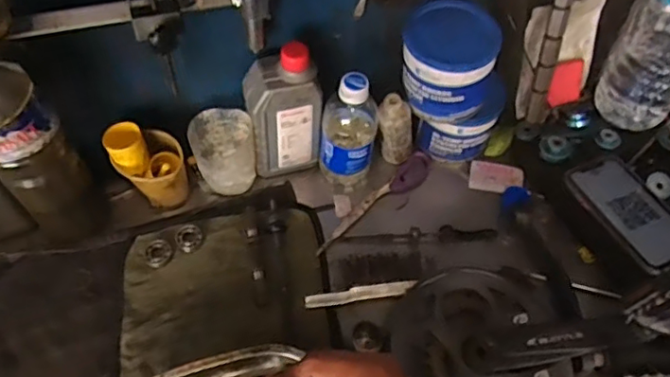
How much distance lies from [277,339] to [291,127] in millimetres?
235

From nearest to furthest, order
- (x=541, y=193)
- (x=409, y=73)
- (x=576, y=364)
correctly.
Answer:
1. (x=576, y=364)
2. (x=409, y=73)
3. (x=541, y=193)

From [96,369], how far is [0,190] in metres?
0.205

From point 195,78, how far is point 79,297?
0.888ft

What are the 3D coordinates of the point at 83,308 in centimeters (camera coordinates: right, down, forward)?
(-27.0, 12.9, 62.6)

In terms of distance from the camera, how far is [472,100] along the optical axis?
0.660 meters

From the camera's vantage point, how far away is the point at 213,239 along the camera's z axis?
2.194 ft

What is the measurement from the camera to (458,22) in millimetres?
628

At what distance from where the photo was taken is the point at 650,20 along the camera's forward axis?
648 millimetres

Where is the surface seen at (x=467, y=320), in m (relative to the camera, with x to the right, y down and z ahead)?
(0.138, 0.138, 0.610)

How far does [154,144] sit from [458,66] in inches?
13.64

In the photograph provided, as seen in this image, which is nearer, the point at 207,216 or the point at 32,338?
the point at 32,338

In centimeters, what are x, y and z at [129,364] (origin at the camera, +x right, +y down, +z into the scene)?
(-20.9, 17.8, 59.1)

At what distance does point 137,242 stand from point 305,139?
22.7cm

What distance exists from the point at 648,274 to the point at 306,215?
37.5cm

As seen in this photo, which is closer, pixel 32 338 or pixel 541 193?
pixel 32 338

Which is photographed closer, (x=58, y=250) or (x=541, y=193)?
(x=58, y=250)

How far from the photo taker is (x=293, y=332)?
61.7 cm

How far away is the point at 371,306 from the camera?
2.122 feet

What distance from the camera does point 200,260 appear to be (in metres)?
0.655

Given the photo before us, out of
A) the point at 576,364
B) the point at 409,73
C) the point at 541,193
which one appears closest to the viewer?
the point at 576,364

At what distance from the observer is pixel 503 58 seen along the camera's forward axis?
671 mm

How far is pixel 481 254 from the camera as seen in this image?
69.9 cm
